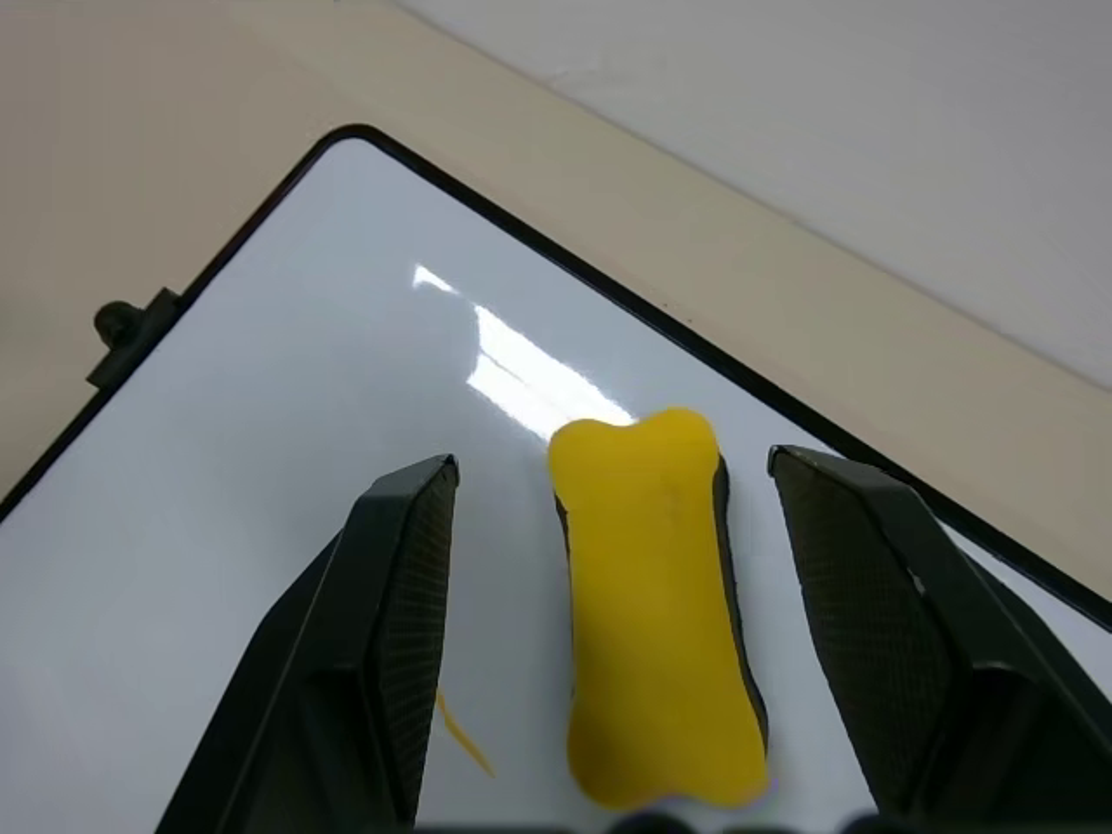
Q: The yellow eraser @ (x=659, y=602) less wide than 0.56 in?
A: No.
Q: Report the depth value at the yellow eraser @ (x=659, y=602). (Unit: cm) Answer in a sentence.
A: From where the picture was taken, the yellow eraser @ (x=659, y=602) is about 13.2 cm away.
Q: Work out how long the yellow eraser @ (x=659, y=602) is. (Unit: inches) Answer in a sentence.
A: The true length of the yellow eraser @ (x=659, y=602), not its pixel size, is 2.8 in.
